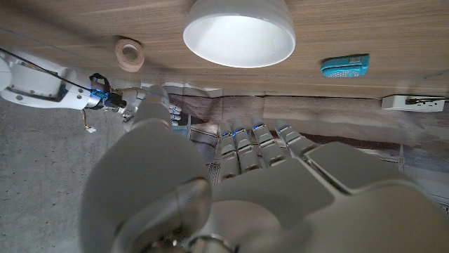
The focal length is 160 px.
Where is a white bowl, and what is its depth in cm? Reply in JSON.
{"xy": [239, 31], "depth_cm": 23.1}
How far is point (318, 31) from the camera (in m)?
0.26
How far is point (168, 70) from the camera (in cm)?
60.2
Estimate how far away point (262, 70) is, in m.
0.48
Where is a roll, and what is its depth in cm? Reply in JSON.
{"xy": [130, 55], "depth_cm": 39.3}
